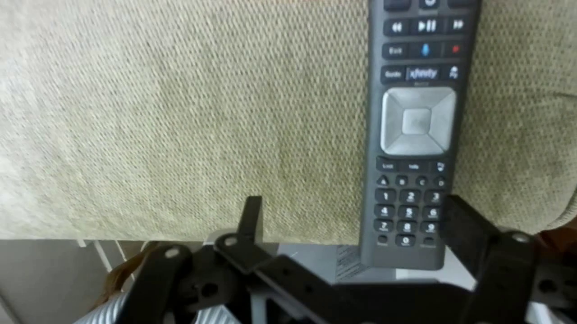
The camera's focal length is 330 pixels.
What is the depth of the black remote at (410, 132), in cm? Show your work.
Physical size ~ 4.8 cm
Edges: (366, 131), (457, 135)
Size in the image = sqrt((457 - 366)**2 + (135 - 131)**2) = 91 px
Depth = focal length * physical size / size in the image = 330 * 4.8 / 91 = 17.4 cm
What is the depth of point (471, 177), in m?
0.199
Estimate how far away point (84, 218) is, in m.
0.272
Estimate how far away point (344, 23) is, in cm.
17.9
